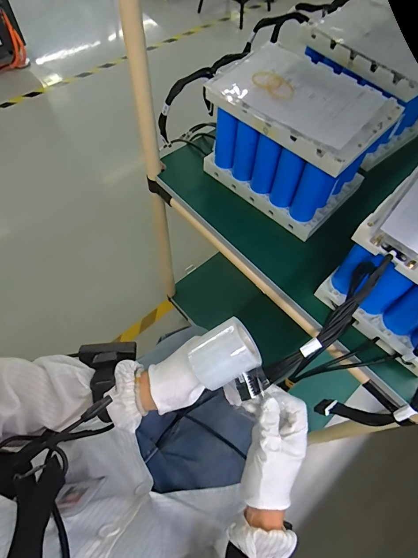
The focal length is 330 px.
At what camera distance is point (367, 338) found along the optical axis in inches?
18.35

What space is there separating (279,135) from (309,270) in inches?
8.11

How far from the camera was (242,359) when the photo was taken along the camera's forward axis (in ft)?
1.161

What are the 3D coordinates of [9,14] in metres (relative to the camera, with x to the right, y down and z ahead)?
(-1.008, -1.331, 1.676)

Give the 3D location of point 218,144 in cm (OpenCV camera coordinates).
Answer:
(1.6, -22.7, 56.3)

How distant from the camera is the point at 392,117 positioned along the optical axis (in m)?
0.477

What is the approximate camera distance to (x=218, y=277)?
1080 mm

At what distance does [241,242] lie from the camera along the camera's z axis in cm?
59.4

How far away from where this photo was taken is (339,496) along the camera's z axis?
117.6cm

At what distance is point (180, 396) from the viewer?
0.384m

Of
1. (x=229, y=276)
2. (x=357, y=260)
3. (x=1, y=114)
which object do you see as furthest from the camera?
(x=1, y=114)

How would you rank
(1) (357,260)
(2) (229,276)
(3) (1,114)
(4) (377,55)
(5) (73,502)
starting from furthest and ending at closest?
1. (3) (1,114)
2. (2) (229,276)
3. (4) (377,55)
4. (1) (357,260)
5. (5) (73,502)

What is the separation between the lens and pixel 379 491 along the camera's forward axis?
3.604 feet

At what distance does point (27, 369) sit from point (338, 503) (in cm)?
122.8

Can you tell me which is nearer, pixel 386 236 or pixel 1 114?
pixel 386 236

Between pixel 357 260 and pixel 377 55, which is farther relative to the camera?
pixel 377 55

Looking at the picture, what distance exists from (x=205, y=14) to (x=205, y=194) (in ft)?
7.842

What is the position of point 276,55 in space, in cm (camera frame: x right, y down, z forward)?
(10.5, -34.9, 51.9)

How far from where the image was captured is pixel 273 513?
350 mm

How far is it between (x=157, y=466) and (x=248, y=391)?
251 mm

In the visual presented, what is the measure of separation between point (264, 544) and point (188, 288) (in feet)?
2.604

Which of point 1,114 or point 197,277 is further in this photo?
point 1,114

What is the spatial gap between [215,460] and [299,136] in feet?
1.614
